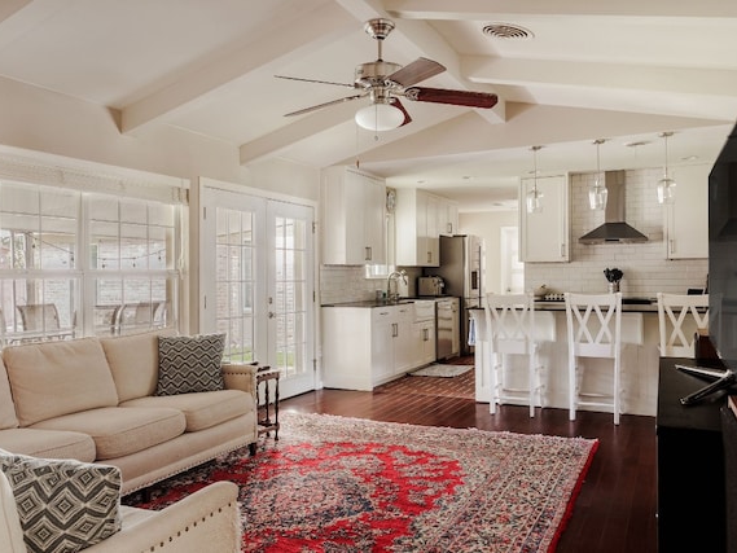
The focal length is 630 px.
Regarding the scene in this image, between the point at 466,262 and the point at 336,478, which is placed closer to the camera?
the point at 336,478

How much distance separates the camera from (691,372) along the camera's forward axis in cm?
291

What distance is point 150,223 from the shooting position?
15.9ft

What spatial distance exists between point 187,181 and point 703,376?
12.8 feet

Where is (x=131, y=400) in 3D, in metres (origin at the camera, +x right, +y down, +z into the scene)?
(-1.50, 0.79, 3.97)

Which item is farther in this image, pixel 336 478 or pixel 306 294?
pixel 306 294

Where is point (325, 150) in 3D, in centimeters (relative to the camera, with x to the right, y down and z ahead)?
(-44, -128, 644)

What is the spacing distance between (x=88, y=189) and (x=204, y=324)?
4.93 feet

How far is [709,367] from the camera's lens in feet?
10.2

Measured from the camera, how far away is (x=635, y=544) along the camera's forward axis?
2876 millimetres

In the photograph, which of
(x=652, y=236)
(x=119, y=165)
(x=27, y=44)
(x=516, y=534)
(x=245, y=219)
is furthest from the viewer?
(x=652, y=236)

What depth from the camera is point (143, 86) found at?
4.30m

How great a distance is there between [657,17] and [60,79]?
3460mm

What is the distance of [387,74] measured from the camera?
329cm

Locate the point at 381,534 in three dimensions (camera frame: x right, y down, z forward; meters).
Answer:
(0.06, 1.20, 2.95)

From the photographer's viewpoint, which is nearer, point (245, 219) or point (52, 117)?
point (52, 117)

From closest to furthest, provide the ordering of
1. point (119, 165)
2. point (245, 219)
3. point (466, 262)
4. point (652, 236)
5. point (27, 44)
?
1. point (27, 44)
2. point (119, 165)
3. point (245, 219)
4. point (652, 236)
5. point (466, 262)

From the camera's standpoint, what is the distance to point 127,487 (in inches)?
129

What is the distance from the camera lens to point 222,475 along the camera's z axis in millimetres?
3843

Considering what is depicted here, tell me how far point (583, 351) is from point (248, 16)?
364 centimetres

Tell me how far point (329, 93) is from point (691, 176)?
171 inches

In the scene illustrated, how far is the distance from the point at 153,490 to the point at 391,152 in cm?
420

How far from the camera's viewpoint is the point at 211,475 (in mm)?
3853
